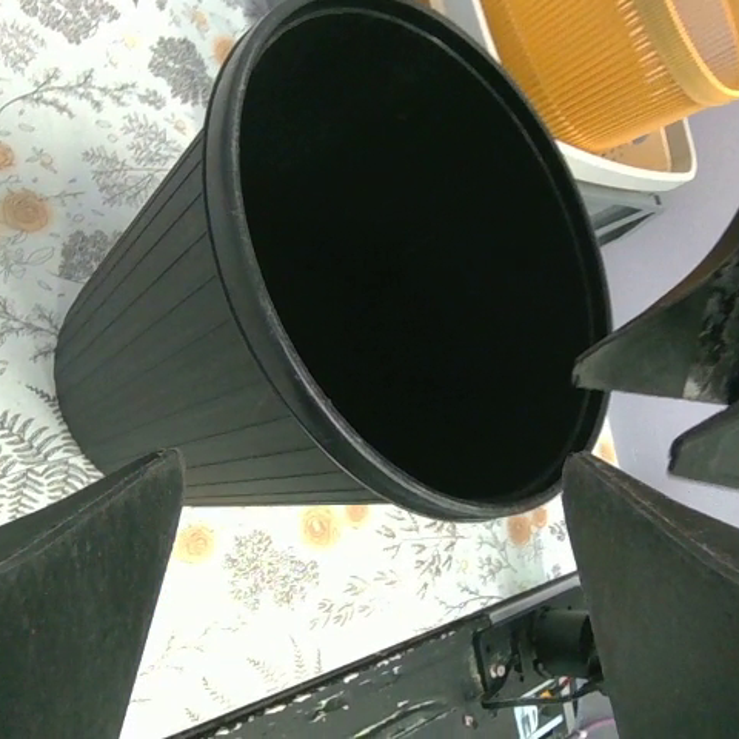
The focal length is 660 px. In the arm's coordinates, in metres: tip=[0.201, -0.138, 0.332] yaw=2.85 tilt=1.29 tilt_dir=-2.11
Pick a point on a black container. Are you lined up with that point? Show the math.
Black container: at (337, 316)
Spot straight below the gripper: (14, 543)
Error right in the image ≈ 0.173 m
Error up in the image ≈ 0.168 m
Image right, in the arm's axes = (cos(yaw), sin(yaw)) = (cos(2.85), sin(2.85)) = (-0.958, 0.287)
Image up, in the arm's axes = (-sin(yaw), cos(yaw)) = (-0.287, -0.958)
Move = error right × image right + error up × image up = 0.173 × (-0.958, 0.287) + 0.168 × (-0.287, -0.958) = (-0.214, -0.111) m
Goal = tip + move = (0.201, -0.138) + (-0.214, -0.111) = (-0.013, -0.249) m
Length of the move = √((-0.214)² + (-0.111)²) = 0.241 m
Lined up (within 0.02 m)? 0.241 ≥ 0.02, so no
